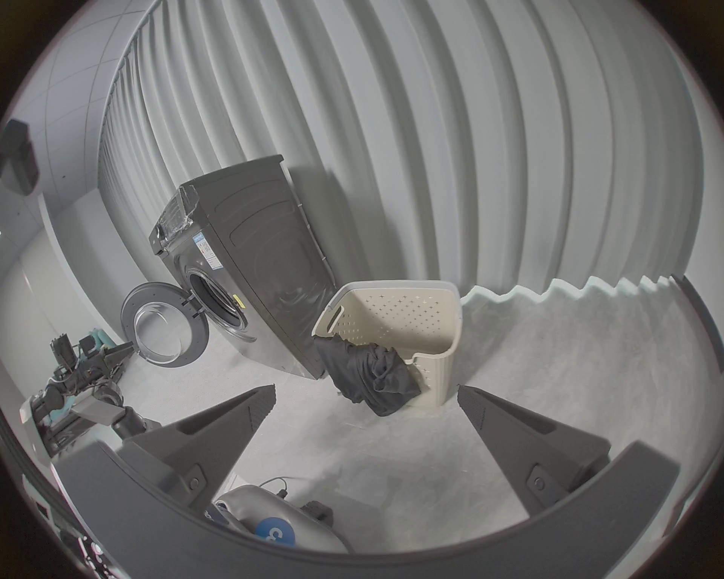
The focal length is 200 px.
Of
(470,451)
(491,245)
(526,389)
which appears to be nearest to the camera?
(470,451)

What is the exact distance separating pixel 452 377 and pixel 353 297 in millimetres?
465

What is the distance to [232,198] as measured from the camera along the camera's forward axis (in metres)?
0.458

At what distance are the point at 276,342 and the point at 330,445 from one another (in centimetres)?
41.3

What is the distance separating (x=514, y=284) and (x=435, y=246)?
1.453 ft

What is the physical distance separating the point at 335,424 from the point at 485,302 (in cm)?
84.8

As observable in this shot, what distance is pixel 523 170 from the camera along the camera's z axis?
1.667 ft

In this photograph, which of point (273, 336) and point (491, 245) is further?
point (491, 245)

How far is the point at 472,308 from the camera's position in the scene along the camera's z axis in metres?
0.855

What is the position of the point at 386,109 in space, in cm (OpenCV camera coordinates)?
(8.1, -59.9, 50.7)

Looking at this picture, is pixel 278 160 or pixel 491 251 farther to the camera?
pixel 491 251

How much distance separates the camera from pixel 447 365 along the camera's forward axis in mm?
387

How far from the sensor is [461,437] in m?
0.469

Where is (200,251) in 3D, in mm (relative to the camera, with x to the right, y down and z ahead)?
(-453, -105, 448)

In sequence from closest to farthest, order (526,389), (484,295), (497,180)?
(526,389) → (497,180) → (484,295)

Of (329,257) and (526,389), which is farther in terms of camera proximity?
(329,257)

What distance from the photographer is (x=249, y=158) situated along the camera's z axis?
0.769 metres

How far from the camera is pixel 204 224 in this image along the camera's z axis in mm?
395

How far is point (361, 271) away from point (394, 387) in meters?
0.702

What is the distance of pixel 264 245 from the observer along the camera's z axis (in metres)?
0.570

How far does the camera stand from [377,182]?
0.767 metres

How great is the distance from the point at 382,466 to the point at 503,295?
0.886 m

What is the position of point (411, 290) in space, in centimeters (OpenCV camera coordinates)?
(15.1, 0.4, 59.6)
